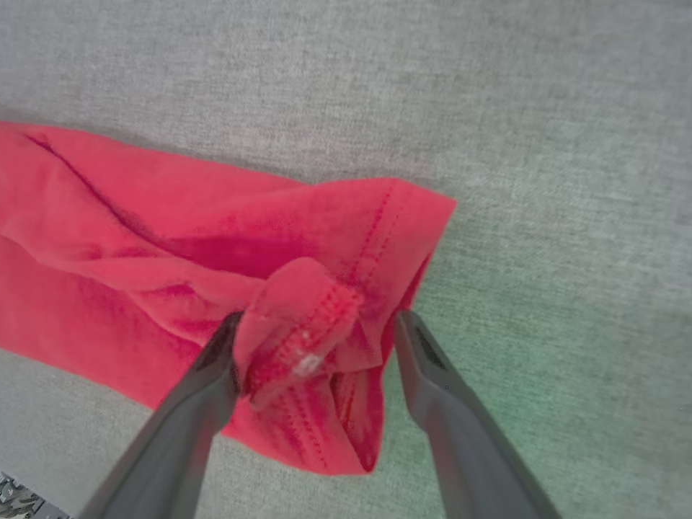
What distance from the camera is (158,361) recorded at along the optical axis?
5.00 inches

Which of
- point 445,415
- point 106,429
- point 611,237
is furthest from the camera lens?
point 106,429

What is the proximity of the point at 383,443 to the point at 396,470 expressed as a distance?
1.0 cm

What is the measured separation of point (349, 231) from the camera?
0.106 m

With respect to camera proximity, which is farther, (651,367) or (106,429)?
(106,429)

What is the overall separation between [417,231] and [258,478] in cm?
11.6

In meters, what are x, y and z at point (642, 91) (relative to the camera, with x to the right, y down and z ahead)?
(0.082, -0.047, 0.102)

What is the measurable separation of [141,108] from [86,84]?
34mm

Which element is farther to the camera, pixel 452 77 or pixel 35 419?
pixel 35 419

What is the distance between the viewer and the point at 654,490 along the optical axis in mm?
107

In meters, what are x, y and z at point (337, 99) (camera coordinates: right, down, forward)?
(-0.003, -0.053, 0.117)

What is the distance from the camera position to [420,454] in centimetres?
12.1

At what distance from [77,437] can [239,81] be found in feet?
0.625

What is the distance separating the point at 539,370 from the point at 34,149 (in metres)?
0.199

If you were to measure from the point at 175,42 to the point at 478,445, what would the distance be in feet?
0.530

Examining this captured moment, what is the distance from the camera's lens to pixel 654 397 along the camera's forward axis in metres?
0.105

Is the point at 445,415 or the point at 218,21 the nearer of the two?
the point at 445,415

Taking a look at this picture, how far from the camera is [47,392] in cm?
16.7

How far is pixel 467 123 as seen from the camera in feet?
0.362

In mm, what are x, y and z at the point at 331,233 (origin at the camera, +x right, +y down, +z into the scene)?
(-5, -8, 108)

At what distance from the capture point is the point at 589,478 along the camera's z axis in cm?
11.1

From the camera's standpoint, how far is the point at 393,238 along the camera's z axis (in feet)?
0.342

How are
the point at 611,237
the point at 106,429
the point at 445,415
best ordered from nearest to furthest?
1. the point at 445,415
2. the point at 611,237
3. the point at 106,429
